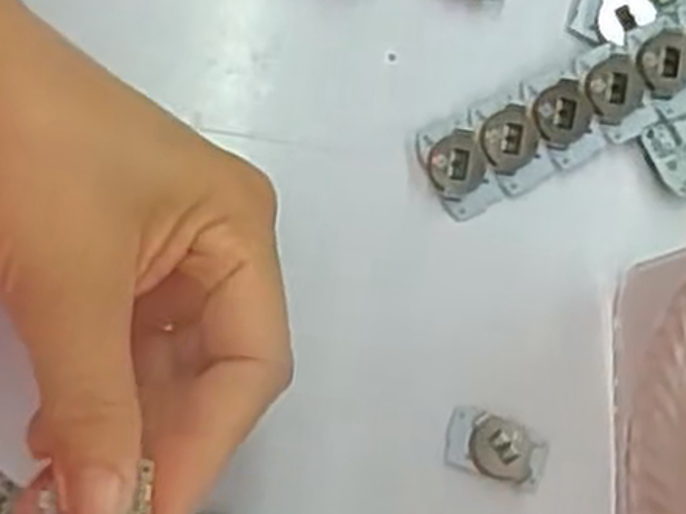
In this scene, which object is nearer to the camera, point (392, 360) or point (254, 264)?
point (254, 264)

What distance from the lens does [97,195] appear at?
242mm

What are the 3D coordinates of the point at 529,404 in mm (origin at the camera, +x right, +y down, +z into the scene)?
(56, 45, 344)

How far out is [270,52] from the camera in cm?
34.7

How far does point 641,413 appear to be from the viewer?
331 millimetres

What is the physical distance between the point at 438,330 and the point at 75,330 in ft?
0.458

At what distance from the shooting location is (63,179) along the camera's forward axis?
0.787 ft

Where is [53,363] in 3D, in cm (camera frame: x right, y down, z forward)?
(-6.4, 2.4, 23.8)

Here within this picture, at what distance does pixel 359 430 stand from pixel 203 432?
3.81 inches

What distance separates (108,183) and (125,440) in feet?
0.191

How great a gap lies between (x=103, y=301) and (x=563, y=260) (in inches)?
6.58

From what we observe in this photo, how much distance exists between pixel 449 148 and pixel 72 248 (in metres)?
0.143

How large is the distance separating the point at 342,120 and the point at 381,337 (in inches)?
2.74

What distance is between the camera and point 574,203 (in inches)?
13.93

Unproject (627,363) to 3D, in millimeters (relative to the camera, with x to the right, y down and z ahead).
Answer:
(83, 31, 333)

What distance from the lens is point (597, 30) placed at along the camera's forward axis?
357 millimetres

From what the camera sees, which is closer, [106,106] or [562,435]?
[106,106]

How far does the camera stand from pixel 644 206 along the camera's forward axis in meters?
0.356

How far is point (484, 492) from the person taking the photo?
1.099 feet

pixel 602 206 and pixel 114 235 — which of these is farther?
pixel 602 206

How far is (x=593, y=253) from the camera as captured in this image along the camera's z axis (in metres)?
0.354
